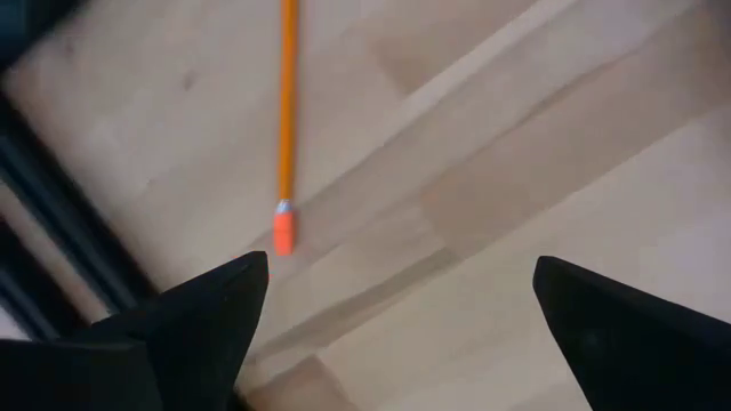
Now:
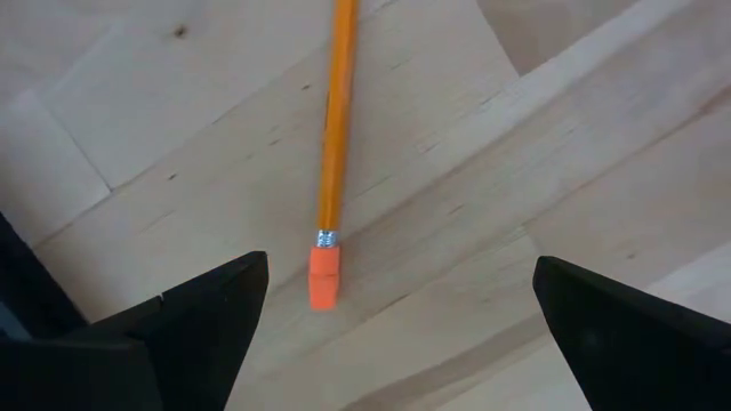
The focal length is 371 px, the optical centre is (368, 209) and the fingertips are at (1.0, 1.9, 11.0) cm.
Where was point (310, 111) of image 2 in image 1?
[270, 123]
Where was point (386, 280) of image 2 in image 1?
[325, 233]
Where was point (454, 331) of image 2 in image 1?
[373, 268]
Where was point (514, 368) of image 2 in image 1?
[417, 293]
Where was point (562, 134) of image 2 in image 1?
[433, 135]
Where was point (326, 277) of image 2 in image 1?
[285, 232]
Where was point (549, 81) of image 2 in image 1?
[424, 100]
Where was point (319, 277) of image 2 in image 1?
[280, 232]
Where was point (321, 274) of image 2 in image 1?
[282, 230]
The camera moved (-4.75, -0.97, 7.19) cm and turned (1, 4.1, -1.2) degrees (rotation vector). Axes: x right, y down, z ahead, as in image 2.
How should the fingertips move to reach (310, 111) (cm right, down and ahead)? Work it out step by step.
Same point in image 1: (270, 123)
Lens distortion: small
Without the rotation = (270, 123) rotated by (-1, -4.1, 1.2) degrees = (243, 126)
Disparity in x = 243 - 310 = -67 px
Pixels from centre = 243 - 368 = -125 px
Depth = (focal length · move right - pixels from centre · move ahead) / disparity = (371 · (-4.75) - (-125) · 7.19) / (-67) = (-1762.25 - (-898.75)) / (-67) = -863.5 / (-67) = 12.9 cm
Right of the camera = (x - centre x) · depth / focal length = (310 - 368) · 12.9 / 371 = -2.0 cm
Down from the camera = (y - centre y) · depth / focal length = (111 - 209) · 12.9 / 371 = -3.4 cm
Offset = (right, down, depth) - fingertips = (-2.0, -3.4, 12.9) - (1.0, 1.9, 11.0) = (-3.0, -5.3, 1.9) cm
Between the fingers? no
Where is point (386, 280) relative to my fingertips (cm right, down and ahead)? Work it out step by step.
Same point in image 1: (325, 233)
Lens distortion: small
Without the rotation = (325, 233) rotated by (-1, -4.1, 1.2) degrees = (297, 239)
Disparity in x = 297 - 386 = -89 px
Pixels from centre = 297 - 368 = -71 px
Depth = (focal length · move right - pixels from centre · move ahead) / disparity = (371 · (-4.75) - (-71) · 7.19) / (-89) = (-1762.25 - (-510.49)) / (-89) = -1251.76 / (-89) = 14.1 cm
Right of the camera = (x - centre x) · depth / focal length = (386 - 368) · 14.1 / 371 = 0.7 cm
Down from the camera = (y - centre y) · depth / focal length = (280 - 209) · 14.1 / 371 = 2.7 cm
Offset = (right, down, depth) - fingertips = (0.7, 2.7, 14.1) - (1.0, 1.9, 11.0) = (-0.3, 0.8, 3.1) cm
Between the fingers? no
